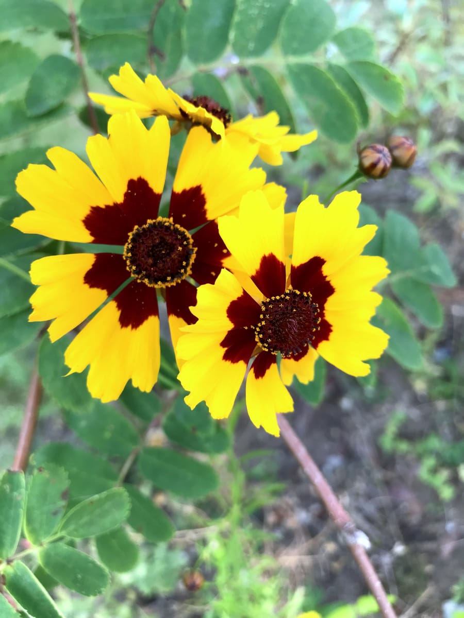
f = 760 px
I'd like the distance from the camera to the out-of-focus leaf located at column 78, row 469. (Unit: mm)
132
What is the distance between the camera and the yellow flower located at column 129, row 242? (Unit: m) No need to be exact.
0.11
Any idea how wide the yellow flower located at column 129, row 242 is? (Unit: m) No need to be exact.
0.04
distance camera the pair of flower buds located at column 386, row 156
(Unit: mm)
120
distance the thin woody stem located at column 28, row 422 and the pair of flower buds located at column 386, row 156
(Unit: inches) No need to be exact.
3
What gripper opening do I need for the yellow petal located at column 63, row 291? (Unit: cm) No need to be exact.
1
